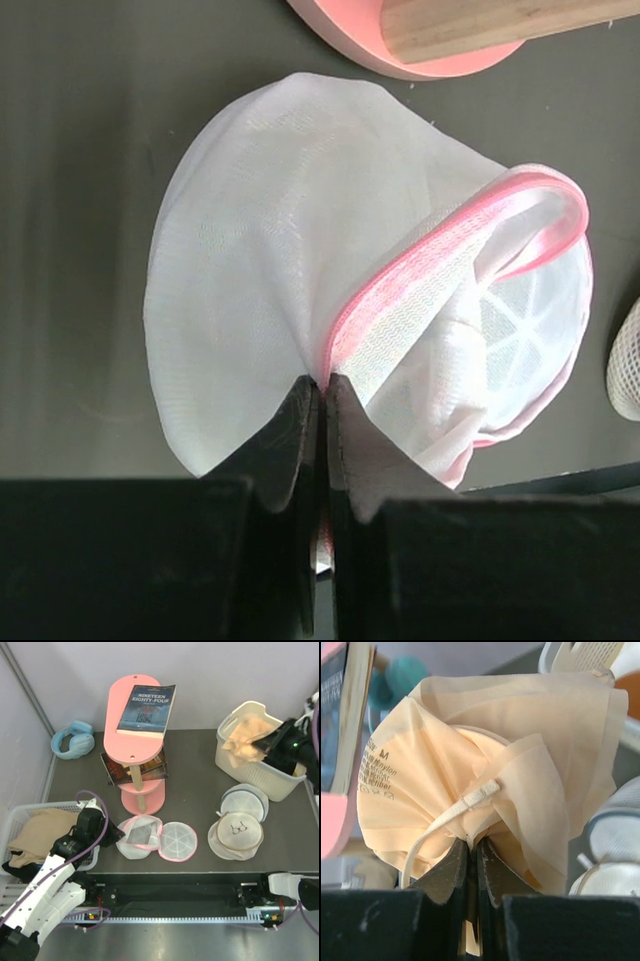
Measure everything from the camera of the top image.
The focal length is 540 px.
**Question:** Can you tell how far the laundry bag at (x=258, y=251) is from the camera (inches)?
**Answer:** That's 6.8 inches.

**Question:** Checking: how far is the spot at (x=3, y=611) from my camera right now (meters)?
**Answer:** About 0.030 meters.

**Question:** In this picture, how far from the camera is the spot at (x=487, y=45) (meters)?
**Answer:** Roughly 0.179 meters.

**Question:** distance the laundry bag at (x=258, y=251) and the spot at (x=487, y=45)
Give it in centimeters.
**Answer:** 10.4 centimeters or so.

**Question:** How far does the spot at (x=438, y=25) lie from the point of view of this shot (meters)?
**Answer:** Approximately 0.183 meters.

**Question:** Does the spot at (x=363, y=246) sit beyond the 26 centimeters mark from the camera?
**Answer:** no

